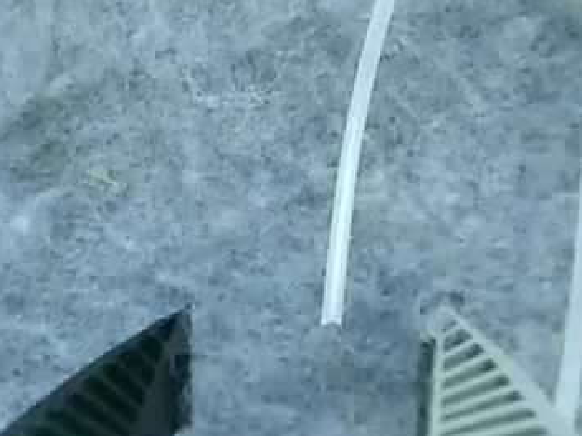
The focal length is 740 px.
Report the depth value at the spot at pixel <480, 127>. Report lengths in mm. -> 163 millimetres
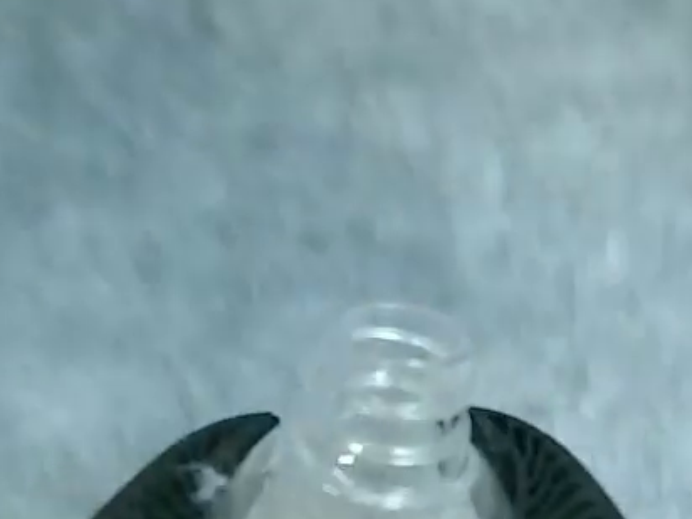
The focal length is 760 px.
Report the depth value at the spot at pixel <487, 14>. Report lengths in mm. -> 118 millimetres
